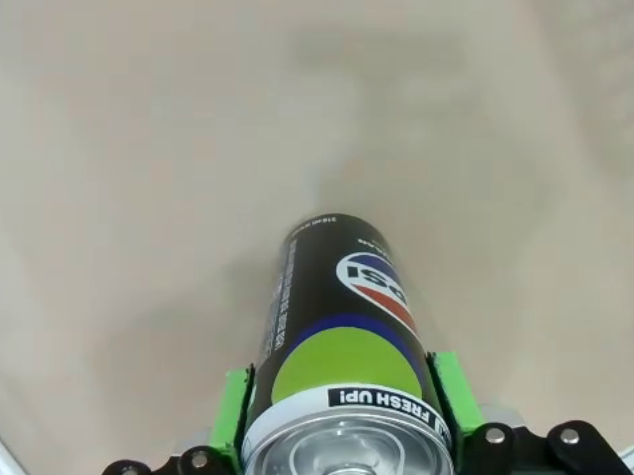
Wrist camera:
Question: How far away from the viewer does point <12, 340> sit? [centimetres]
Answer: 26.4 cm

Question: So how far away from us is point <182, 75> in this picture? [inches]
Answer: 8.7 in

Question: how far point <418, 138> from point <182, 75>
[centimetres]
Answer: 11.9 cm

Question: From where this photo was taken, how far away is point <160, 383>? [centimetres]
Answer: 26.4 cm

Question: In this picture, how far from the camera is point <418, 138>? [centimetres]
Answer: 22.5 cm

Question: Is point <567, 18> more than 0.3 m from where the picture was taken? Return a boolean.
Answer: false

